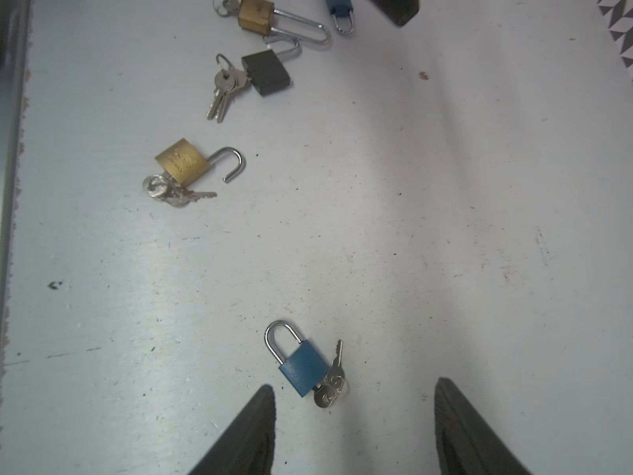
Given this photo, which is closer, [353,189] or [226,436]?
[226,436]

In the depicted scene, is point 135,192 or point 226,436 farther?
point 135,192

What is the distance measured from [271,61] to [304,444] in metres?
0.28

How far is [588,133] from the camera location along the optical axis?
1.008 ft

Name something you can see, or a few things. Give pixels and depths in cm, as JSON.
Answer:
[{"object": "bench", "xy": [474, 206], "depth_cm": 24.6}]

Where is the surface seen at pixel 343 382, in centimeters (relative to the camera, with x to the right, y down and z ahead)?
(2.0, 9.7, 18.3)

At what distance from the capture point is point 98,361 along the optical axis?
17.1cm

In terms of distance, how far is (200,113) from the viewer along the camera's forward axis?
231 millimetres

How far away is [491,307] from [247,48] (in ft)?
1.01

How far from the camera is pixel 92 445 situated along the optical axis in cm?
15.9

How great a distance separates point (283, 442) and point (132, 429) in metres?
0.09

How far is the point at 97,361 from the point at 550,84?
0.53 m

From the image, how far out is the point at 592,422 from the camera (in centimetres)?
19.7

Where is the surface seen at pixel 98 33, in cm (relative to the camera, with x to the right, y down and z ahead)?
(-16.6, -14.7, 23.8)

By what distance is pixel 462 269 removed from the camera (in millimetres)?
224

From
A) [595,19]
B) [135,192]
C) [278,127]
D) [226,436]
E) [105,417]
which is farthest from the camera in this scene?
[595,19]

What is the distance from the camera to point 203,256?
19.7 centimetres

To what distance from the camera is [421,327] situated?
20.3cm
